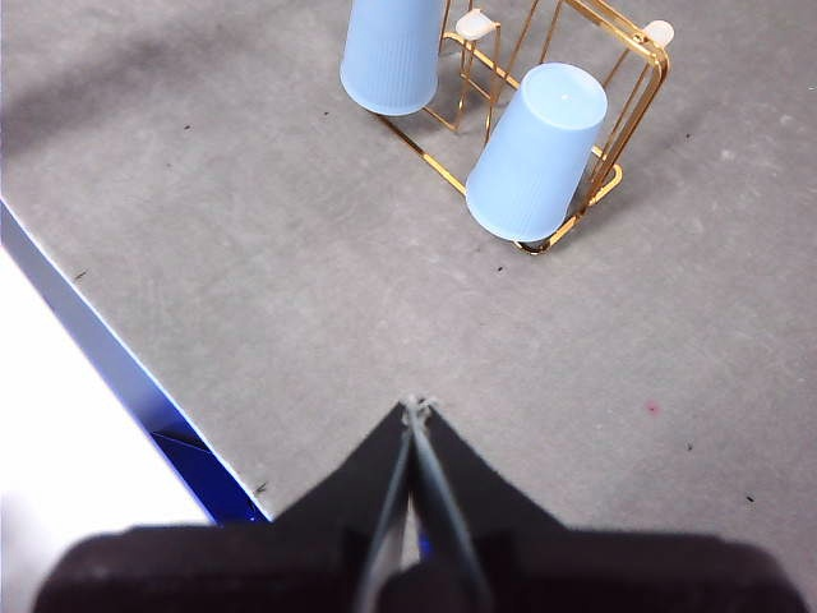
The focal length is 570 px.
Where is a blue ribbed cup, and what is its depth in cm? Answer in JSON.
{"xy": [392, 37], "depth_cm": 41.4}
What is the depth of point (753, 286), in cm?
48.6
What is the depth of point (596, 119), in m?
0.355
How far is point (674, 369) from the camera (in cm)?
45.2
